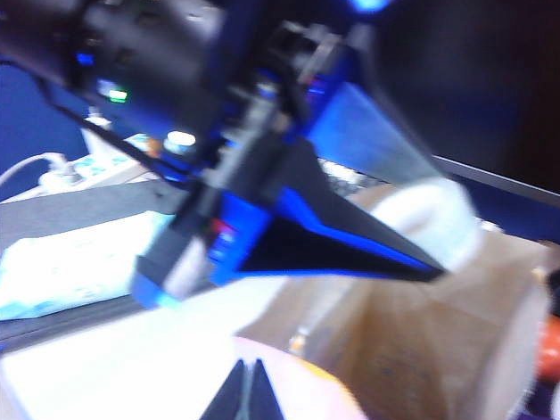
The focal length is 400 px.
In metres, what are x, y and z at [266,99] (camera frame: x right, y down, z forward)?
(-0.005, -0.037, 0.136)

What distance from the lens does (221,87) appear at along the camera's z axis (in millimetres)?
129

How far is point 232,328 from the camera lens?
51.5cm

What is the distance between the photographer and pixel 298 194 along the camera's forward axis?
0.12 meters

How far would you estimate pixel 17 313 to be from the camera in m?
0.49

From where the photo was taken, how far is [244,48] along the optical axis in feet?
0.42

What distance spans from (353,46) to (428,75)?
32.2 cm

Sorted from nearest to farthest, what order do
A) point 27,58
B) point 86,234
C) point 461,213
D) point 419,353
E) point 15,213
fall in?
point 27,58
point 461,213
point 419,353
point 86,234
point 15,213

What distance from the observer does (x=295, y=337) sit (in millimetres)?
227

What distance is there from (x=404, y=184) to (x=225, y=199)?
0.354 ft

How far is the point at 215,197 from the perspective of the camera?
4.46 inches

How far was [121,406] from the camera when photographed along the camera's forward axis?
442mm

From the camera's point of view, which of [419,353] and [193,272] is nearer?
[193,272]

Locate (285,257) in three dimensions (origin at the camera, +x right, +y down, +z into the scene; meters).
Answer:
(0.002, 0.018, 0.154)

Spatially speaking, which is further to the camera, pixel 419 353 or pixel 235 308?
pixel 235 308

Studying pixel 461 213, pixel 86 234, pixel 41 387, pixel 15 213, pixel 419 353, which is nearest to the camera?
pixel 461 213

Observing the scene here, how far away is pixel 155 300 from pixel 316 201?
0.06 m

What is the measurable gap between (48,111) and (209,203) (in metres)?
0.76

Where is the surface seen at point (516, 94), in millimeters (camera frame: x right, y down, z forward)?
(230, -113, 392)

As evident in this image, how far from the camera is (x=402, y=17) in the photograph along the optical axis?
0.43 metres

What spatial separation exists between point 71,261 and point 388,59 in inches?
18.08

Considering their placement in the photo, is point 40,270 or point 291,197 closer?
point 291,197

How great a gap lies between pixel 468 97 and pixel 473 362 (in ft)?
0.90
